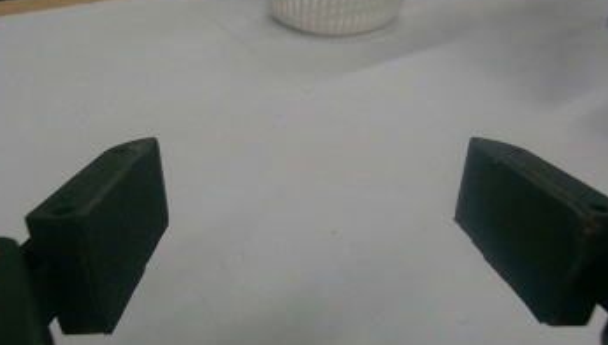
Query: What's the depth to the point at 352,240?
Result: about 17.2 centimeters
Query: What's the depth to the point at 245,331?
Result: about 13.8 centimeters
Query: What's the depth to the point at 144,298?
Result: about 14.4 centimeters
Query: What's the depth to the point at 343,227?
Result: about 17.7 centimeters
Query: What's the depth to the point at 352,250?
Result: about 16.8 centimeters
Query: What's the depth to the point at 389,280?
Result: about 15.8 centimeters
